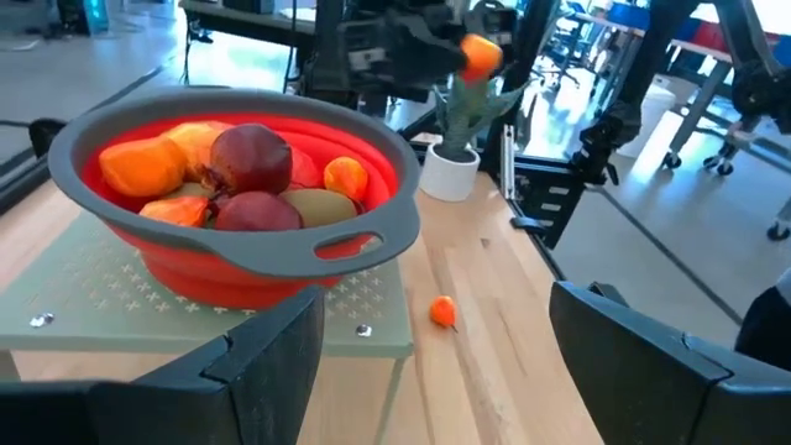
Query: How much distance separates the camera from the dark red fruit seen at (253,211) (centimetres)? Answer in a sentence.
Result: I'd say 20.1 cm.
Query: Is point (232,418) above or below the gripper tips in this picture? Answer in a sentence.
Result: Point (232,418) appears below the gripper tips in the picture.
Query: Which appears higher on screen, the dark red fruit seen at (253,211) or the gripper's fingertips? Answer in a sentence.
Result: The dark red fruit seen at (253,211) is higher in the picture.
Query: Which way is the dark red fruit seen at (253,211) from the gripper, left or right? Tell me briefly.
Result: The dark red fruit seen at (253,211)? left.
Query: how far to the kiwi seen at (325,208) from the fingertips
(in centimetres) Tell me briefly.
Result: 16.1 cm.
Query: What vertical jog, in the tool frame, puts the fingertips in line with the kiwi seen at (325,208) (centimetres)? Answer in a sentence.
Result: It's 2.1 cm down.
